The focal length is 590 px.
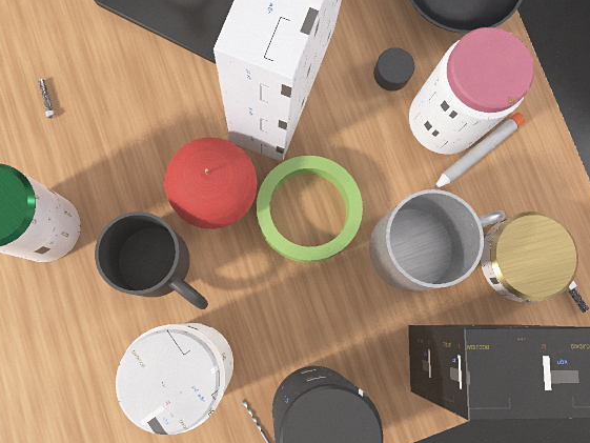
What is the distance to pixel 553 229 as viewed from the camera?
0.56 metres

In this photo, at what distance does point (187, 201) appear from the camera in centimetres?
50.7

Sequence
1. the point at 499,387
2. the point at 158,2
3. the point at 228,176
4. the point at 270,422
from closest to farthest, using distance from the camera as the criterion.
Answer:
the point at 499,387
the point at 228,176
the point at 270,422
the point at 158,2

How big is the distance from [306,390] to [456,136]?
10.56 inches

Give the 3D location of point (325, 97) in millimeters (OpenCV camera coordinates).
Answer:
(31, -126, 600)

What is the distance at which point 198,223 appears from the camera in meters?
0.52

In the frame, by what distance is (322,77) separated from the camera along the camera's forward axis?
604mm

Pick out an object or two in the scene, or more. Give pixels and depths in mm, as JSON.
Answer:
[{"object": "jar", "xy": [174, 377], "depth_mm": 401}, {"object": "mug", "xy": [145, 258], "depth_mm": 560}, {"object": "can", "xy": [12, 214], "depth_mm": 443}]

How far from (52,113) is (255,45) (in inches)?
11.14

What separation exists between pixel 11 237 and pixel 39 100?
7.76 inches

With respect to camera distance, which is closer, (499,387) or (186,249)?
(499,387)

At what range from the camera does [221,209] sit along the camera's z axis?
0.51m

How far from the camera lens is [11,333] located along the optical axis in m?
0.55

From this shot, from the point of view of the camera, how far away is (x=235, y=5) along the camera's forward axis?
0.39m

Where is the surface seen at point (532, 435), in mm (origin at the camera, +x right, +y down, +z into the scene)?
(476, 428, 1173)

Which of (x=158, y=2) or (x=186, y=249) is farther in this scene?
(x=158, y=2)

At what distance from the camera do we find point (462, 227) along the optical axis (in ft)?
1.77

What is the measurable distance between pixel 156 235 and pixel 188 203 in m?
0.08
